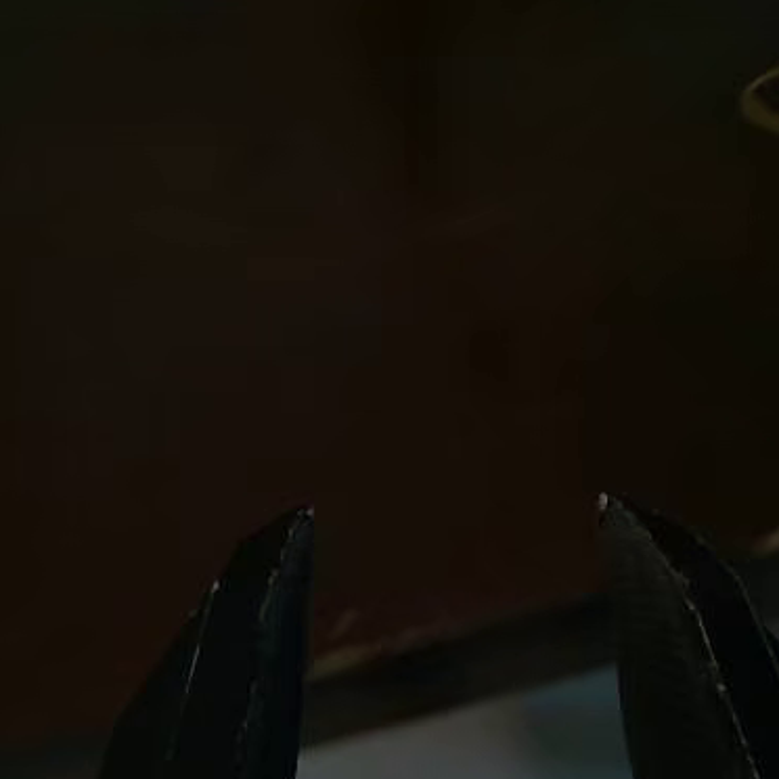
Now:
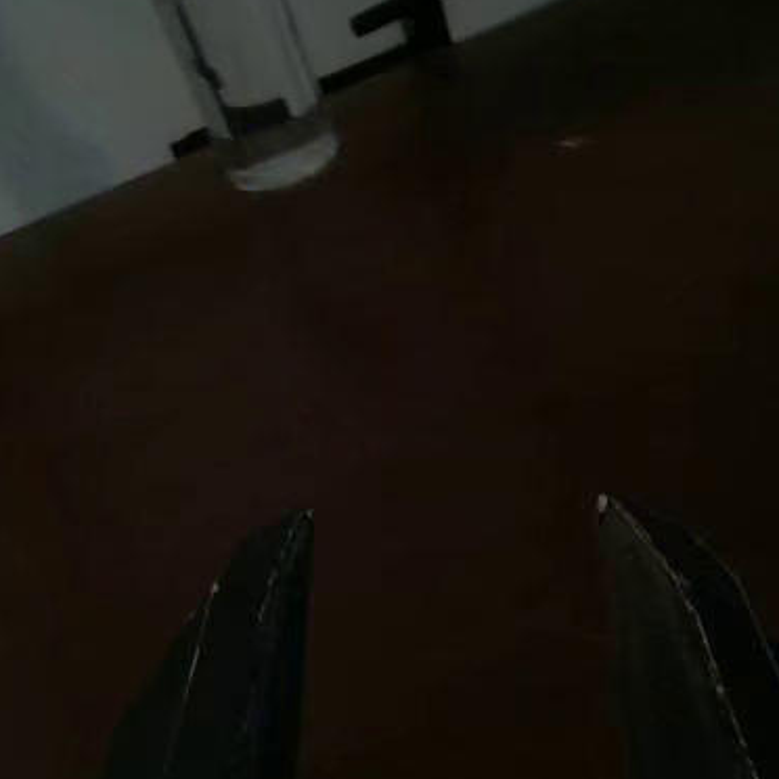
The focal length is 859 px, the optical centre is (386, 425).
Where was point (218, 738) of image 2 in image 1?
on the gripper
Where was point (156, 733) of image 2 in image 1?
on the gripper
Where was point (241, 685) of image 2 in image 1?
on the gripper
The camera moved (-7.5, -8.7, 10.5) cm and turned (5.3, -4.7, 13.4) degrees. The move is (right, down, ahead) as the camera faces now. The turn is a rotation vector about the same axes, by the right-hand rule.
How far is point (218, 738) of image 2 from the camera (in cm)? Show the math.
Match in image 1: it moves with the camera, so can't triangulate
Estimated depth ≈ 7.0 cm
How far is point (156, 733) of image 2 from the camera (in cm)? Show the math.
Match in image 1: it moves with the camera, so can't triangulate
Estimated depth ≈ 7.2 cm
